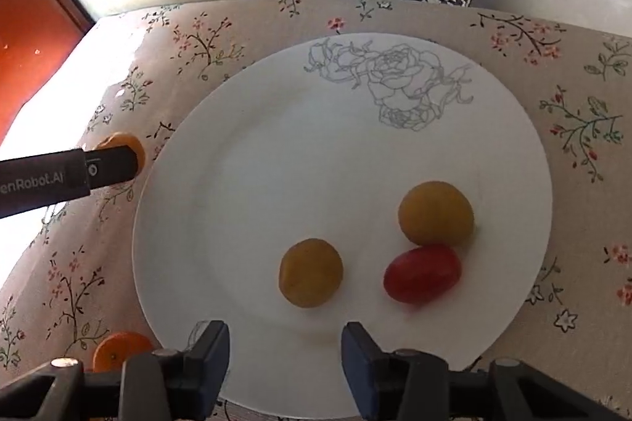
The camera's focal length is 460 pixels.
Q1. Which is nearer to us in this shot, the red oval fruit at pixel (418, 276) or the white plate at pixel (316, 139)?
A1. The red oval fruit.

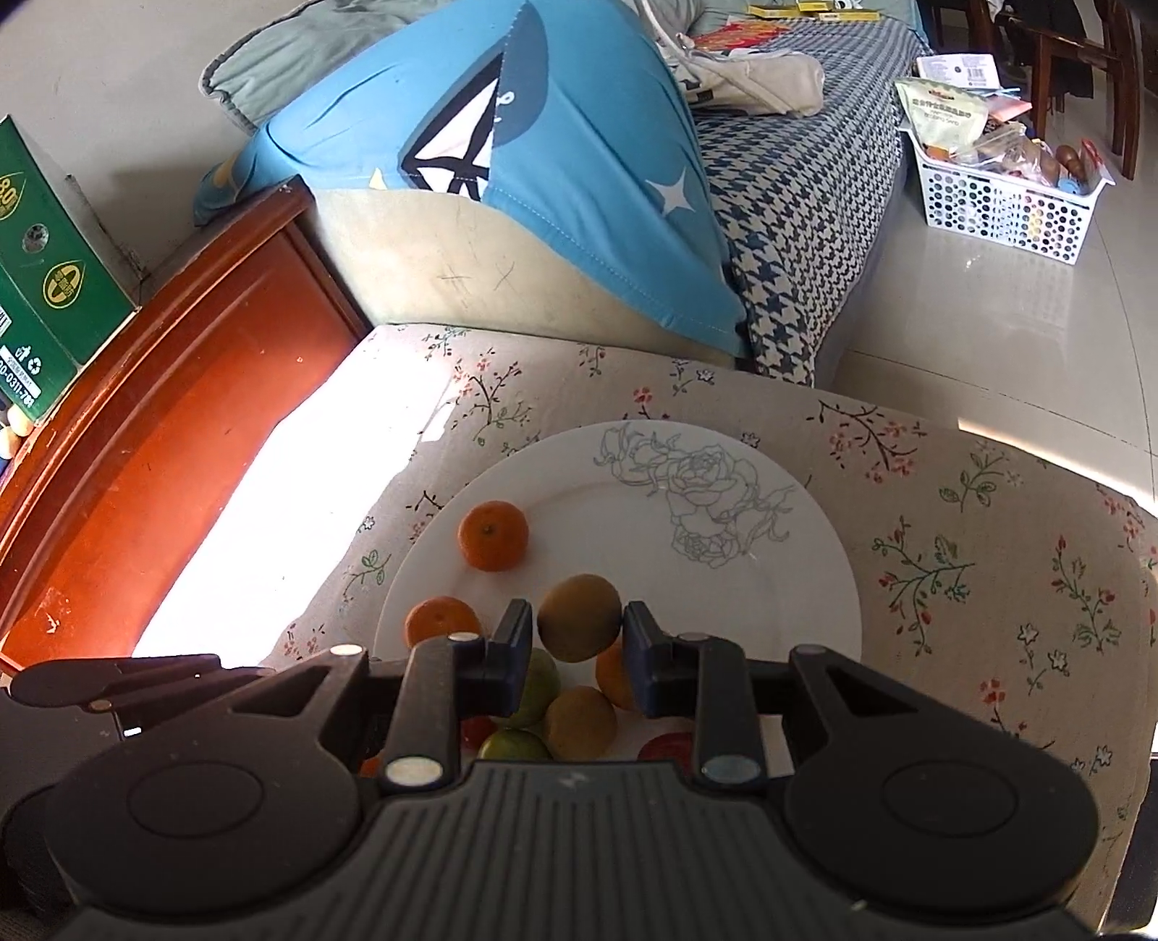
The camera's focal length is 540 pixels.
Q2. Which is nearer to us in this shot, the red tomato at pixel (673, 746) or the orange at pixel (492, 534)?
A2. The red tomato.

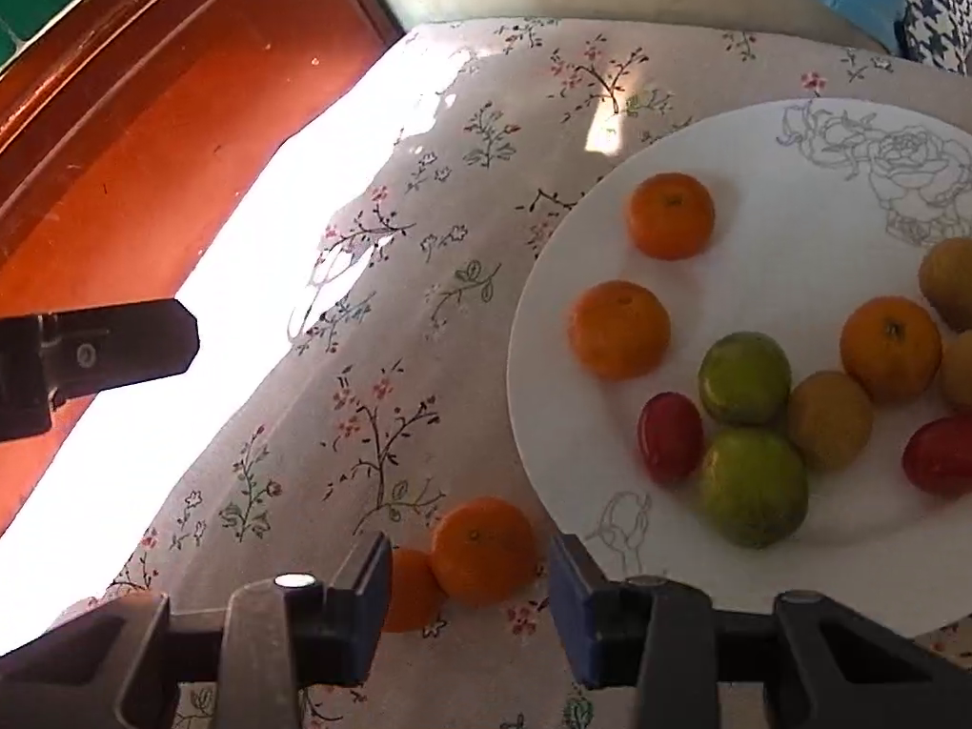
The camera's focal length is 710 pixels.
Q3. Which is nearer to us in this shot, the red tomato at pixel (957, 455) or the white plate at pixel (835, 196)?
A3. The red tomato.

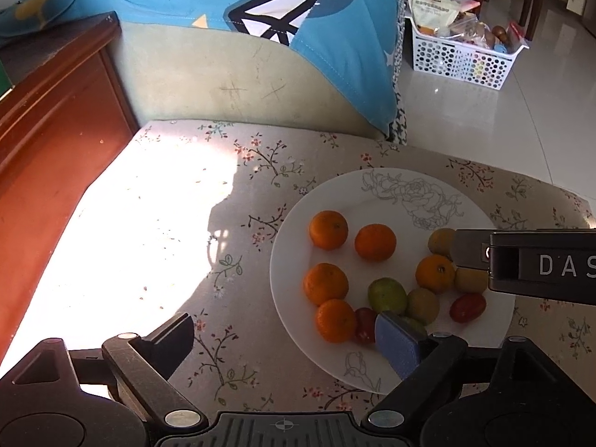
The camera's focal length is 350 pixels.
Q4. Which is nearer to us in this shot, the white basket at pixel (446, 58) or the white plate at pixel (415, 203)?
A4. The white plate.

